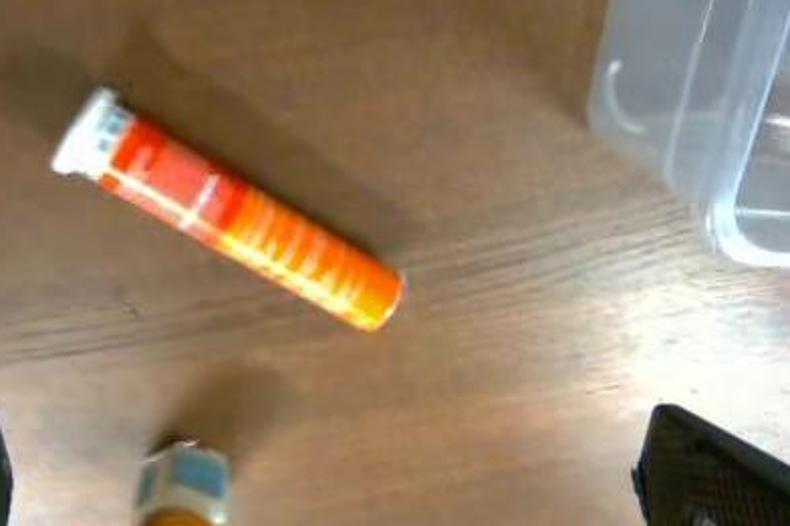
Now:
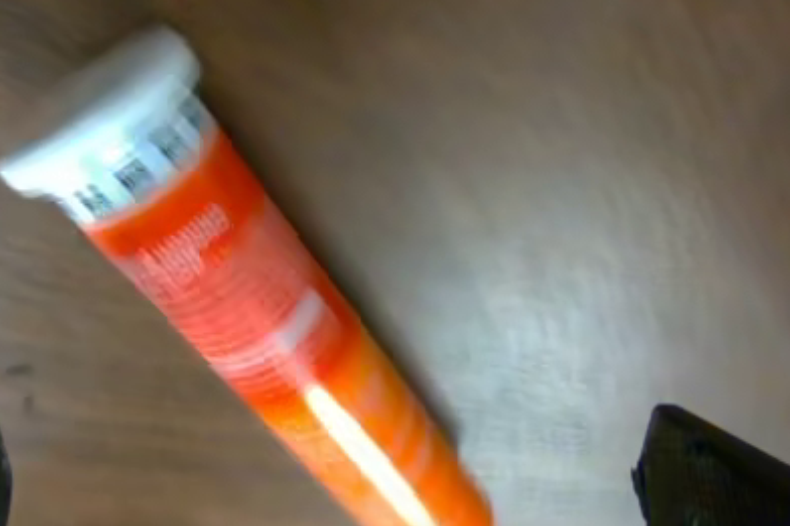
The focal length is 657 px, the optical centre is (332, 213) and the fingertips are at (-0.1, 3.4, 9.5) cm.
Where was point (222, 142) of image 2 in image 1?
[136, 119]
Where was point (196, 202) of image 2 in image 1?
[133, 148]
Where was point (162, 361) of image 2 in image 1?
[186, 261]
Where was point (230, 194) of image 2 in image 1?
[147, 139]
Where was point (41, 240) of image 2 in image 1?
[90, 205]
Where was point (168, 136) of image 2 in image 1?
[109, 124]
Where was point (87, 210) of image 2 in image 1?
[93, 171]
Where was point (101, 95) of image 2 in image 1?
[75, 117]
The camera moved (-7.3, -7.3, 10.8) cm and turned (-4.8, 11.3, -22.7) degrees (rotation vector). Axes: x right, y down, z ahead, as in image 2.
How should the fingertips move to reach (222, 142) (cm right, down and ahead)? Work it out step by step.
Same point in image 1: (136, 119)
Lens distortion: small
With the camera's turn undone = (136, 119) rotated by (4.8, -11.3, 22.7) degrees = (52, -49)
Disparity in y = -49 - 142 = -191 px
Pixels from centre = -49 - 213 = -262 px
Depth = (focal length * move down - pixels from centre * move ahead) / disparity = (657 * (-7.3) - (-262) * 10.8) / (-191) = (-4796.1 - (-2829.6)) / (-191) = -1966.5 / (-191) = 10.3 cm
Right of the camera = (x - centre x) * depth / focal length = (222 - 332) * 10.3 / 657 = -1.7 cm
Down from the camera = (y - centre y) * depth / focal length = (142 - 213) * 10.3 / 657 = -1.1 cm
From the fingertips = (right, down, depth) - fingertips = (-1.7, -1.1, 10.3) - (-0.1, 3.4, 9.5) = (-1.6, -4.5, 0.8) cm
Would the fingertips close on that exact spot? no
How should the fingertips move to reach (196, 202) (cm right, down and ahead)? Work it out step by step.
Same point in image 1: (133, 148)
Lens distortion: small
With the camera's turn undone = (133, 148) rotated by (4.8, -11.3, 22.7) degrees = (37, -21)
Disparity in y = -21 - 202 = -223 px
Pixels from centre = -21 - 213 = -234 px
Depth = (focal length * move down - pixels from centre * move ahead) / disparity = (657 * (-7.3) - (-234) * 10.8) / (-223) = (-4796.1 - (-2527.2)) / (-223) = -2268.9 / (-223) = 10.2 cm
Right of the camera = (x - centre x) * depth / focal length = (196 - 332) * 10.2 / 657 = -2.1 cm
Down from the camera = (y - centre y) * depth / focal length = (202 - 213) * 10.2 / 657 = -0.2 cm
From the fingertips = (right, down, depth) - fingertips = (-2.1, -0.2, 10.2) - (-0.1, 3.4, 9.5) = (-2.0, -3.6, 0.7) cm
Would the fingertips close on that exact spot? no
